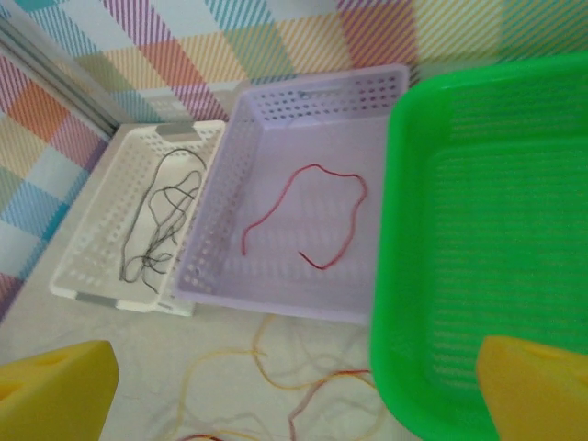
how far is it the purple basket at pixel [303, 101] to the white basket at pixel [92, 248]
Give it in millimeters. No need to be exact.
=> 403
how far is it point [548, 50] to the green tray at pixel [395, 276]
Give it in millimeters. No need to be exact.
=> 312
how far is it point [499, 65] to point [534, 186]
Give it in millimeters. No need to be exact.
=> 142
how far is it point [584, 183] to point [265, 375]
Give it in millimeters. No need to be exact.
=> 417
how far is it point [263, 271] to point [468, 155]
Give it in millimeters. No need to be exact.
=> 305
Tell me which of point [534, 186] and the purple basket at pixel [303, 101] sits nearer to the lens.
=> point [534, 186]
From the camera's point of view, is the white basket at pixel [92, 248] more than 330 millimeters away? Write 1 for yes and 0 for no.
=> 1
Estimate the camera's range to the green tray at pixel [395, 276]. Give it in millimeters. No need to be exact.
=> 344
